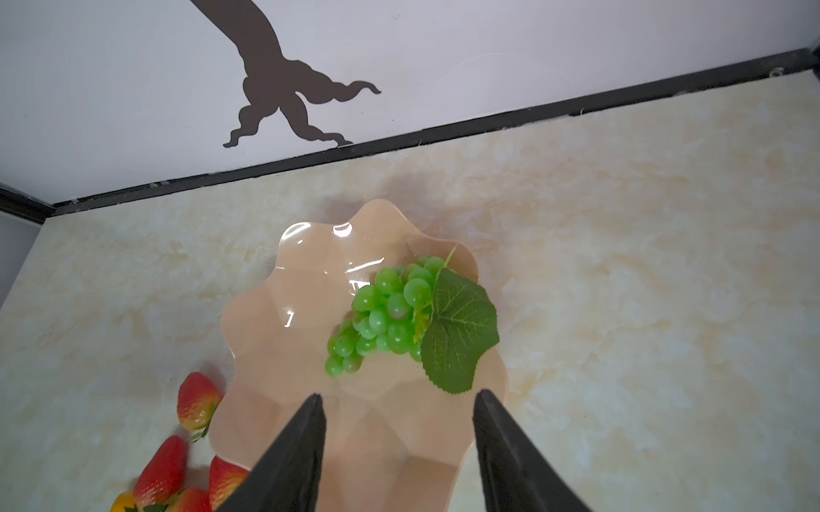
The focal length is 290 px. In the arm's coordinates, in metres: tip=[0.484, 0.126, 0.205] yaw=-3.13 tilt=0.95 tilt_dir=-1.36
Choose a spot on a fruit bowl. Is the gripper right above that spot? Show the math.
Fruit bowl: at (399, 438)
Going straight down, the gripper lands at: (452, 405)
Gap right in the picture ≈ -0.050 m
Gap up in the picture ≈ -0.024 m
Picture right, in the arm's axes = (cos(yaw), sin(yaw)) = (cos(-3.13), sin(-3.13)) = (-1.000, -0.012)
Picture up, in the arm's axes = (-sin(yaw), cos(yaw)) = (0.012, -1.000)
Move = gap right * picture right + gap up * picture up = -0.050 * (-1.000, -0.012) + (-0.024) * (0.012, -1.000) = (0.050, 0.025) m
Goal = tip + move = (0.484, 0.126) + (0.050, 0.025) = (0.534, 0.151) m
Length of the move = sqrt(0.050^2 + 0.025^2) = 0.056 m
Lined up (within 0.02 m)? 0.056 >= 0.02, so no
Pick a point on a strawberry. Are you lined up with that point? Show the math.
Strawberry: at (158, 486)
Going straight down, the gripper lands at: (452, 405)
Gap right in the picture ≈ -0.290 m
Gap up in the picture ≈ -0.070 m
Picture right, in the arm's axes = (cos(yaw), sin(yaw)) = (cos(-3.13), sin(-3.13)) = (-1.000, -0.012)
Picture up, in the arm's axes = (-sin(yaw), cos(yaw)) = (0.012, -1.000)
Move = gap right * picture right + gap up * picture up = -0.290 * (-1.000, -0.012) + (-0.070) * (0.012, -1.000) = (0.289, 0.073) m
Goal = tip + move = (0.484, 0.126) + (0.289, 0.073) = (0.773, 0.199) m
Length of the move = sqrt(0.289^2 + 0.073^2) = 0.298 m
Lined up (within 0.02 m)? 0.298 >= 0.02, so no
